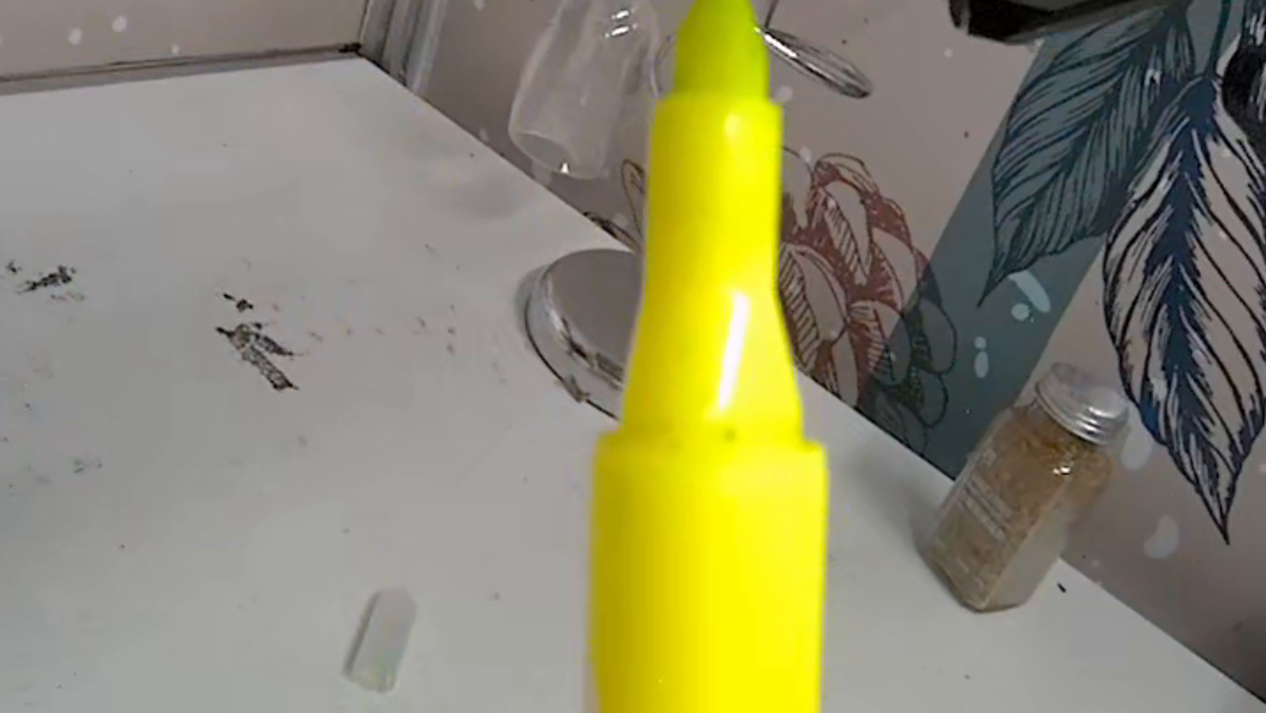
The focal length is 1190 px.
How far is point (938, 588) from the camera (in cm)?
59.9
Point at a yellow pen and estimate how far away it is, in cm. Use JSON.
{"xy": [709, 466], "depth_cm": 6.5}
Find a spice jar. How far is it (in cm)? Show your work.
Position in the image: (1039, 466)
Endpoints: (954, 593), (1101, 375)
Span in pixels = sqrt((1101 - 954)**2 + (593 - 375)**2) = 263 px
Real span ~ 12.2 cm
Depth = focal length * real span / span in pixels = 1190 * 12.2 / 263 = 55.2 cm
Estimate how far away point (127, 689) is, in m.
0.38
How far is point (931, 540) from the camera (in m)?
0.61
